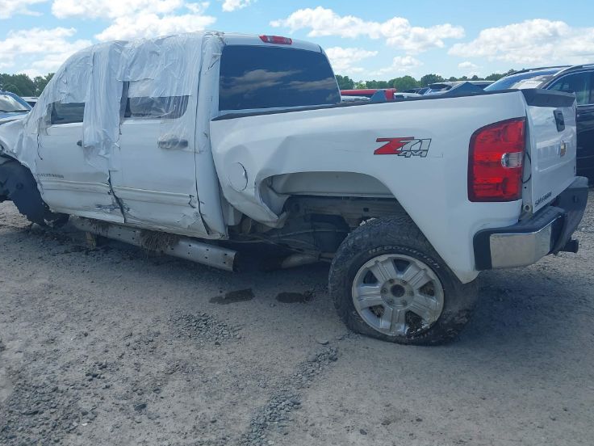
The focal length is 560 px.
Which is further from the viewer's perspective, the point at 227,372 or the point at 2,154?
the point at 2,154

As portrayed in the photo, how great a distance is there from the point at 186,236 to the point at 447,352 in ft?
7.78

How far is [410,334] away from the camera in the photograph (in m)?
3.57

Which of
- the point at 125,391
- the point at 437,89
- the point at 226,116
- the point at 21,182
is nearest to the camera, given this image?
the point at 125,391

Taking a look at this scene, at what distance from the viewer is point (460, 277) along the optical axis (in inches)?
127

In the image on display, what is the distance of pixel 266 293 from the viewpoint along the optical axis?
464 centimetres

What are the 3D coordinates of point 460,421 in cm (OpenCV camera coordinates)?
(81, 99, 281)

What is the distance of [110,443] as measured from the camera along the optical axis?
2.70 m

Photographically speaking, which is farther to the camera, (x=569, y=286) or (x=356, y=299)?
(x=569, y=286)

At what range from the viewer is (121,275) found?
5.16m

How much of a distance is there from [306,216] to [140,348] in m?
1.50

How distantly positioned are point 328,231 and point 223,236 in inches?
33.3

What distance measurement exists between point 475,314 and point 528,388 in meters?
1.00

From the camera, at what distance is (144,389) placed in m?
3.19

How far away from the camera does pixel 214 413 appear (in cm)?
294

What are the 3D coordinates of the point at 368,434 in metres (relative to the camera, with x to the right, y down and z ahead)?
(0.35, 1.02, 2.72)

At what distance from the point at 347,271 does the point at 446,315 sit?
67cm

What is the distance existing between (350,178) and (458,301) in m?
1.02

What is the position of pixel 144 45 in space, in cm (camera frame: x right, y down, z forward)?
(-131, -152, 472)

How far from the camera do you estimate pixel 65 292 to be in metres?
4.76

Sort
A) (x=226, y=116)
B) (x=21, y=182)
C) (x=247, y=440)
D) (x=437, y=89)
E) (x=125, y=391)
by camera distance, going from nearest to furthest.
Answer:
1. (x=247, y=440)
2. (x=125, y=391)
3. (x=226, y=116)
4. (x=21, y=182)
5. (x=437, y=89)

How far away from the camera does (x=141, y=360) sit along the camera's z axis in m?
3.53

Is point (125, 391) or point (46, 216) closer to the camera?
point (125, 391)
